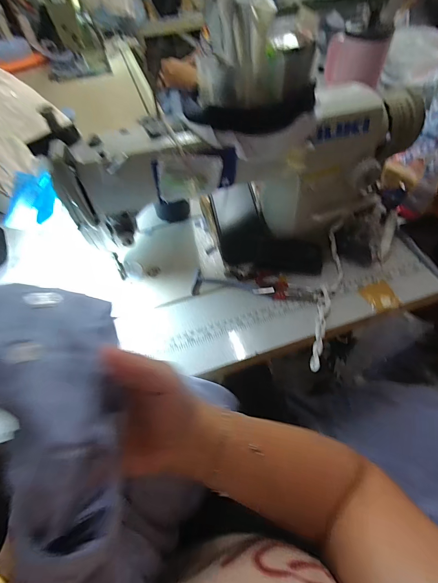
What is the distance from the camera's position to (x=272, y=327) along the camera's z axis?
0.445 metres

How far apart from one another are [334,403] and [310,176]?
0.469 metres

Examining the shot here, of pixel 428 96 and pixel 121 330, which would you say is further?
pixel 428 96

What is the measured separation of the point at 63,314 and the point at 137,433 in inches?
3.33

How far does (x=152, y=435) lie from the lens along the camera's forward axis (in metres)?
0.193

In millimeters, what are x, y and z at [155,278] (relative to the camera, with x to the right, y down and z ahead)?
(-106, -21, 504)

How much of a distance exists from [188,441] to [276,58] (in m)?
0.377

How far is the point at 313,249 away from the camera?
49.7 cm

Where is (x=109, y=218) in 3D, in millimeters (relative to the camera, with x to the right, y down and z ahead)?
(-135, -90, 375)

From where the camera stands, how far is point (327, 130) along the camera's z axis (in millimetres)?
382

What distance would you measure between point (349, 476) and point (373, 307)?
26.0 cm

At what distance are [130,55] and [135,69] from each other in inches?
7.09

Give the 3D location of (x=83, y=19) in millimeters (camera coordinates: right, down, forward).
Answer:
(-458, -919, 1022)

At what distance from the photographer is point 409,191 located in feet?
1.782

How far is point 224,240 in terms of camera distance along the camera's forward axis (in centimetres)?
52.9

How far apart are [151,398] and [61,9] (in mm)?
1270

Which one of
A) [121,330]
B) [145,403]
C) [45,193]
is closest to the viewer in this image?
[145,403]

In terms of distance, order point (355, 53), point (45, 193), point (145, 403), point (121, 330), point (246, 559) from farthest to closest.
1. point (355, 53)
2. point (121, 330)
3. point (45, 193)
4. point (246, 559)
5. point (145, 403)

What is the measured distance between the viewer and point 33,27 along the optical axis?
1265 mm

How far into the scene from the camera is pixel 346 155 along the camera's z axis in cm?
41.3

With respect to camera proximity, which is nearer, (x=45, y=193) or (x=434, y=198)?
(x=45, y=193)

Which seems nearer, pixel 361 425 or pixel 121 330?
pixel 121 330

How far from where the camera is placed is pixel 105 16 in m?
1.413
